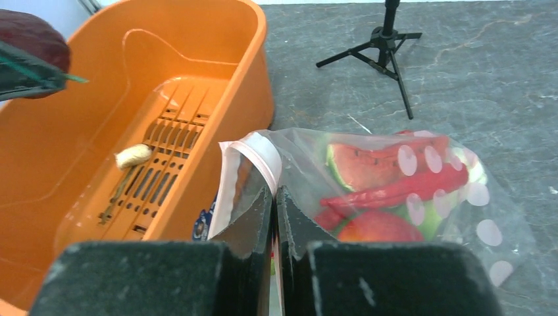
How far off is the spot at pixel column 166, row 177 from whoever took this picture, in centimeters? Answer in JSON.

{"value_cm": 41.7}

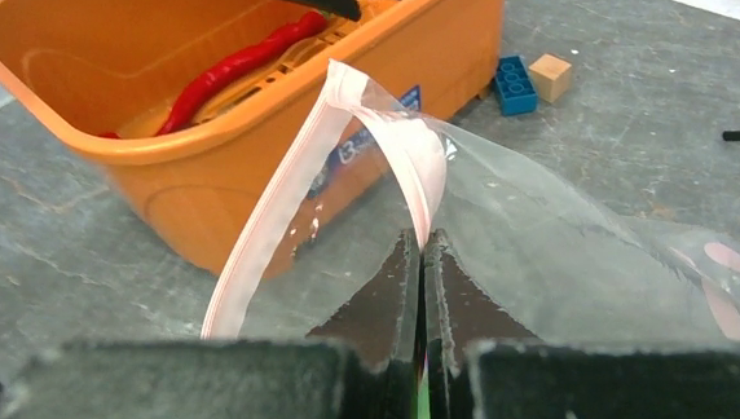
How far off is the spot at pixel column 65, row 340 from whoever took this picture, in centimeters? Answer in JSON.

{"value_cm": 43.4}

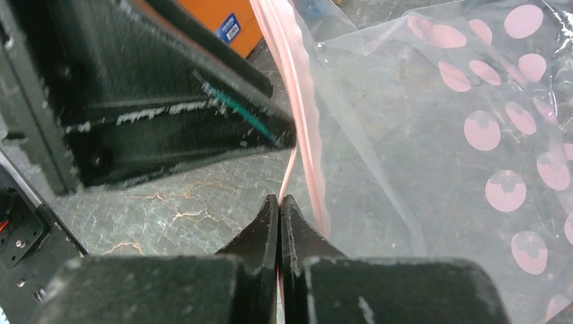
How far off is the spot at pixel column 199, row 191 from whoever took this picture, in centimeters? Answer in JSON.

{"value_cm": 37.6}

